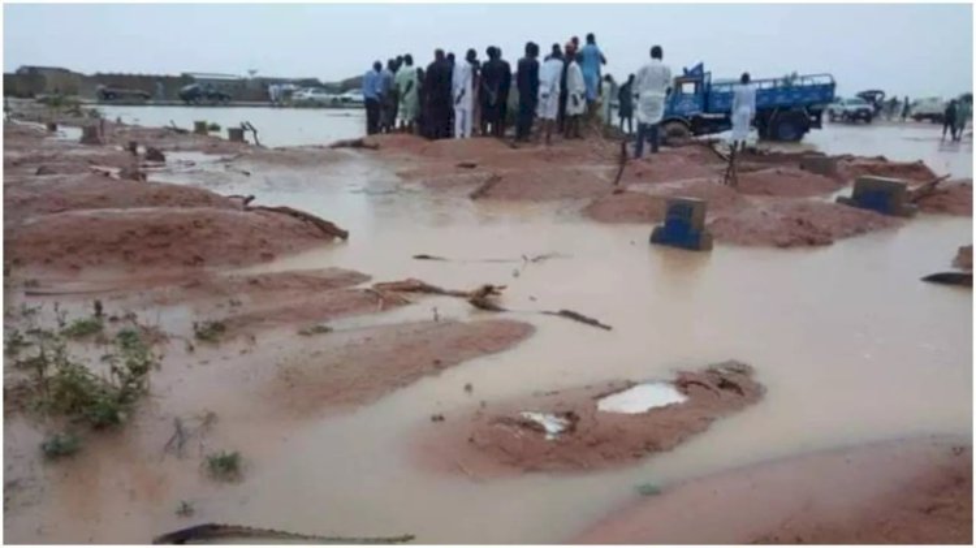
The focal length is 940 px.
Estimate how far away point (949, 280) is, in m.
6.89
